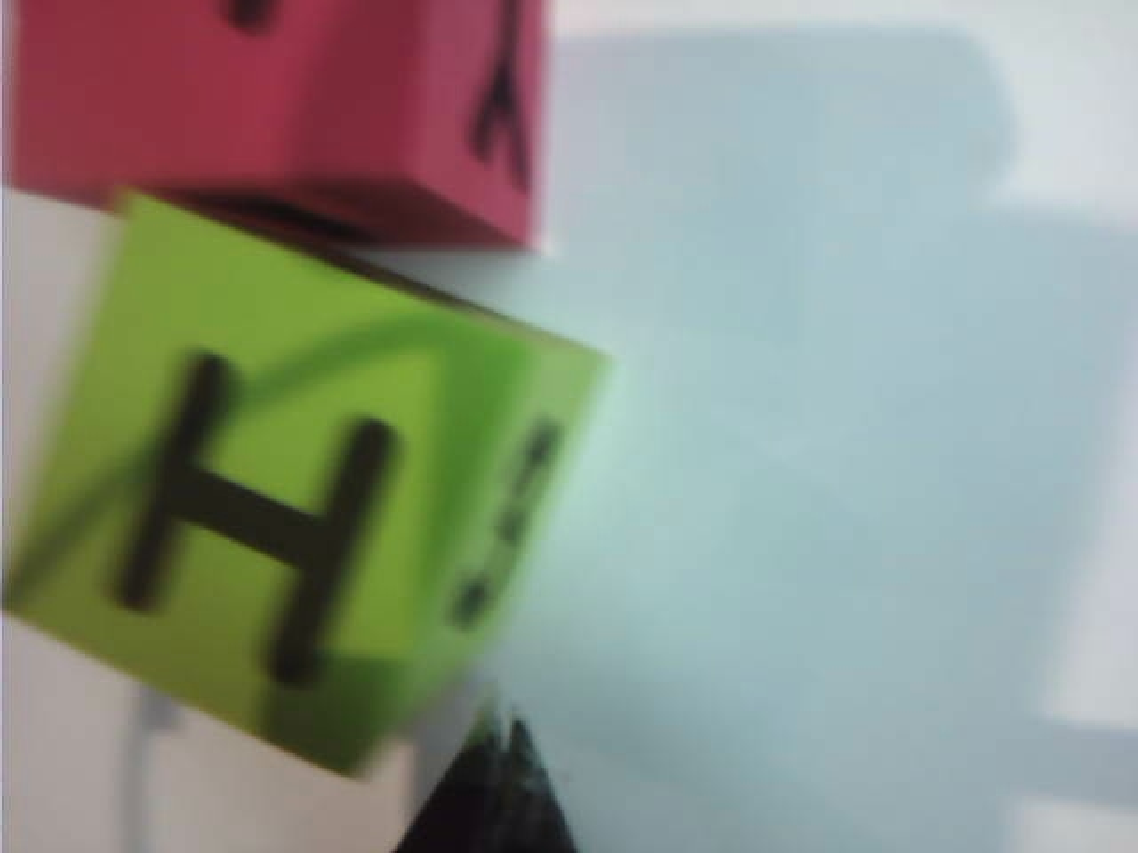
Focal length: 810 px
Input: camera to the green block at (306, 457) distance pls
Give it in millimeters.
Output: 90 mm.
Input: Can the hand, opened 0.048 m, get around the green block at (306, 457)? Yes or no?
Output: No.
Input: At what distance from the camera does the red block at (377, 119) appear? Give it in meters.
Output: 0.086 m.
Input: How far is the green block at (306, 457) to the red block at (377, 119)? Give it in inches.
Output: 1.5 in.
